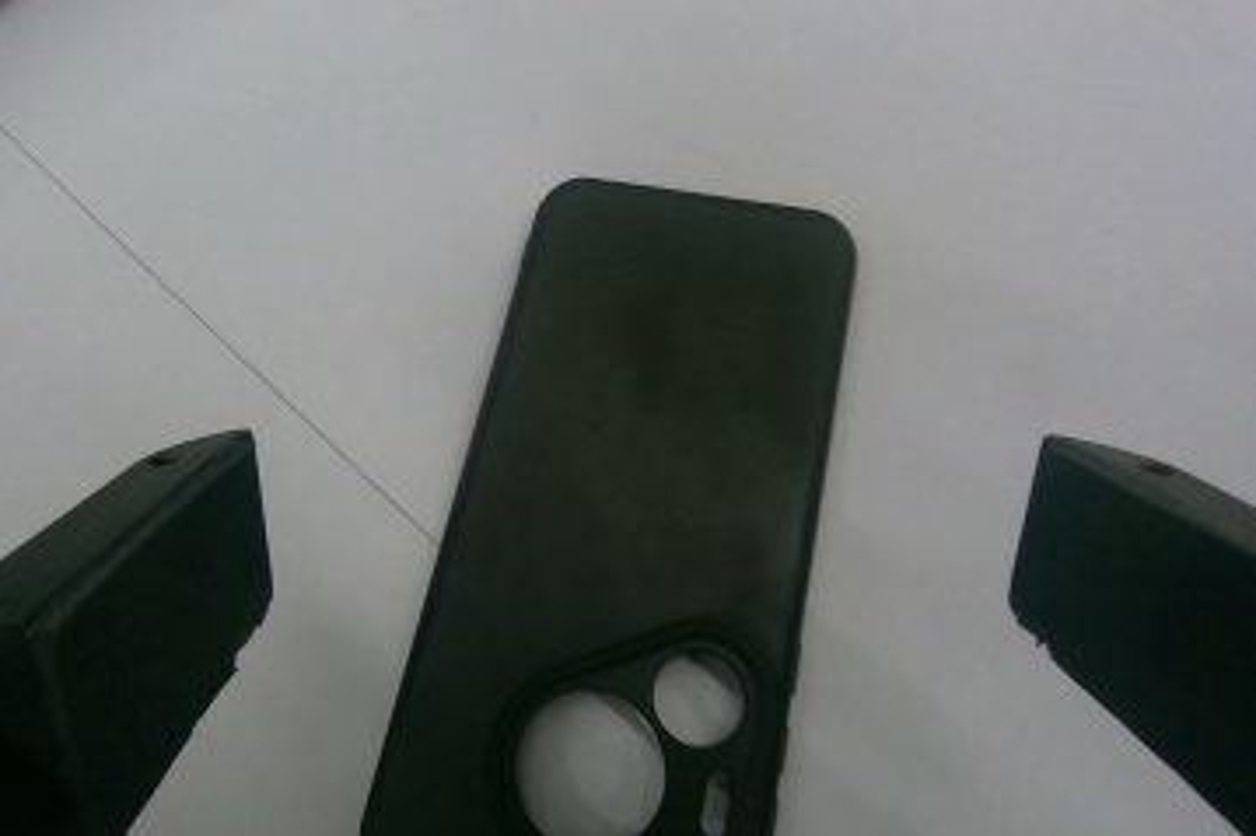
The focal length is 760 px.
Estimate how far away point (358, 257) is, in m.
0.203
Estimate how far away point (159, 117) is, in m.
0.226
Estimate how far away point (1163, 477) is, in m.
0.078
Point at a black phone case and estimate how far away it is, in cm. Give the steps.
Position in the image: (624, 550)
Endpoints: (455, 504), (808, 557)
Size in pixels = √((808 − 455)² + (557 − 504)²) = 357 px
Real size ≈ 7.6 cm
Depth = focal length × real size ÷ size in pixels = 760 × 7.6 ÷ 357 = 16.2 cm
